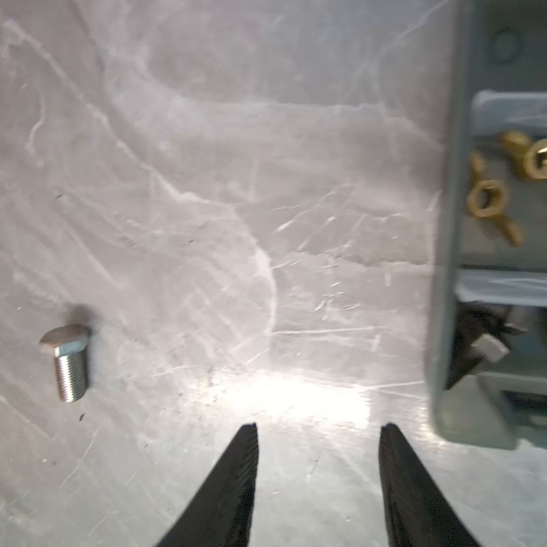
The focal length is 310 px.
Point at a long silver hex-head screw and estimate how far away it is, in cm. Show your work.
Position in the image: (65, 340)
Edges: (60, 326), (82, 394)
Span in pixels = sqrt((82 - 60)^2 + (394 - 326)^2) = 71 px
Physical span ≈ 5.0 cm
Distance = focal length * physical span / span in pixels = 310 * 5.0 / 71 = 21.8 cm
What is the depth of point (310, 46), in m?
0.17
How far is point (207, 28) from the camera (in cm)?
17.5
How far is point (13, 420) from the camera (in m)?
0.25
